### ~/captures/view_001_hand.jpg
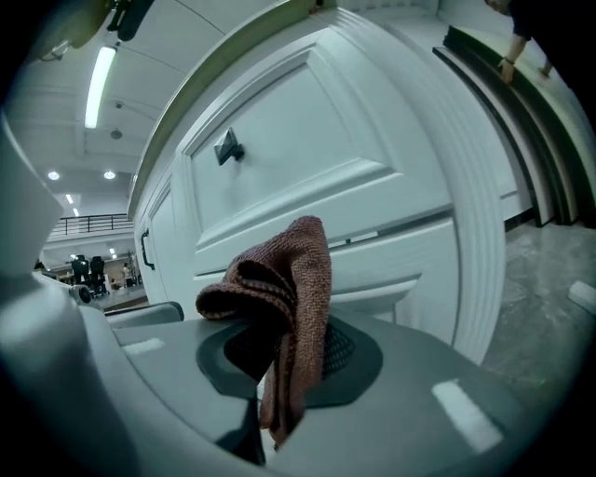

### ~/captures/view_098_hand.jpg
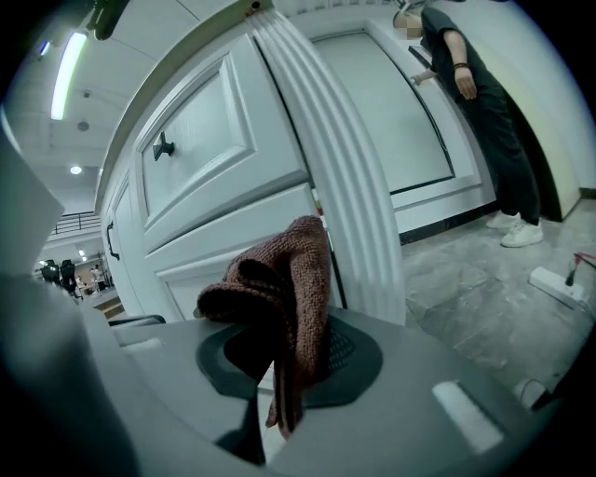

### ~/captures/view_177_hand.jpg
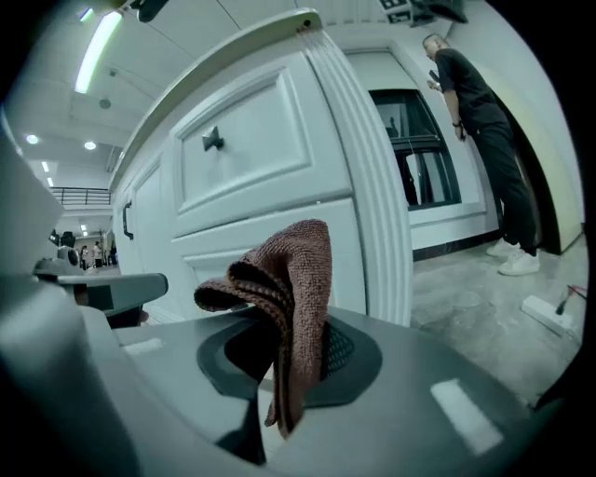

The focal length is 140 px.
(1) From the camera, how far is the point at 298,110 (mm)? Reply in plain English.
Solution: The point at 298,110 sits 130mm from the camera.
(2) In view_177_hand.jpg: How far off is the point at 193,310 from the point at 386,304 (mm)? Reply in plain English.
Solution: The real-world distance between the point at 386,304 and the point at 193,310 is approximately 315mm.
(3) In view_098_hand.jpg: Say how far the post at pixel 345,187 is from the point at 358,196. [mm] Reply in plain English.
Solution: The Euclidean distance from the post at pixel 345,187 to the point at 358,196 measures 10mm.
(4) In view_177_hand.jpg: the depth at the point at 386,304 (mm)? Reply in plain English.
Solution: Measured from the camera, the point at 386,304 is 125mm away.
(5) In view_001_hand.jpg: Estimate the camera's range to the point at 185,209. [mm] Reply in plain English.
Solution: Looking through the camera, the point at 185,209 is about 176mm away.
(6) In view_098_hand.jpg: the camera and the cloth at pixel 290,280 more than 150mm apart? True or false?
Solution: false
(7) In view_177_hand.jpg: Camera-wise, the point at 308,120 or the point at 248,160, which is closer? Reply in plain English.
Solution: The point at 308,120 and the point at 248,160 differ in depth, and the closer of them is the point at 308,120.
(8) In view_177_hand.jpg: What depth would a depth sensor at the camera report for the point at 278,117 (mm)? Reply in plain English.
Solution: The point at 278,117 is at a depth of 140mm.
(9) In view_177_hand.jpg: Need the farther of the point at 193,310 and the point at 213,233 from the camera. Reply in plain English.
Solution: From the camera's viewpoint, the farther of the point at 193,310 and the point at 213,233 is the point at 193,310.
